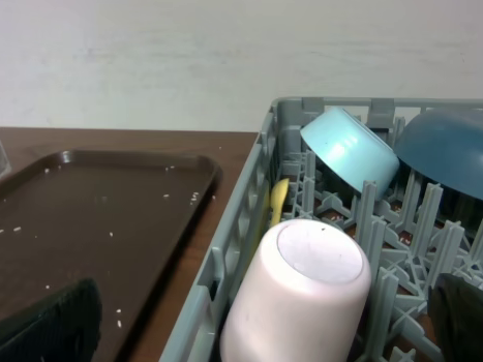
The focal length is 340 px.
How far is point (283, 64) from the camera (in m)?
0.56
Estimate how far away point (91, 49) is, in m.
0.60
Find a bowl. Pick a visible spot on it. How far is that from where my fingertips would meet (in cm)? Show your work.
Where the fingertips would meet: pixel (257, 305), depth: about 9.5 cm
Bowl: pixel (355, 152), depth: about 33.1 cm
Ahead = object depth - fingertip depth = 33.1 - 9.5 = 23.6 cm
Right of the fingertips: about 9.6 cm
Down from the fingertips: about -6.4 cm
Straight-line distance = sqrt(ahead^2 + right^2 + down^2) = sqrt(23.6^2 + 9.6^2 + (-6.4)^2) = 26.3 cm
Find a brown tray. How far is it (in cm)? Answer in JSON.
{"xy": [83, 194], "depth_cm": 46.0}
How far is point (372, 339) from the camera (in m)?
0.23
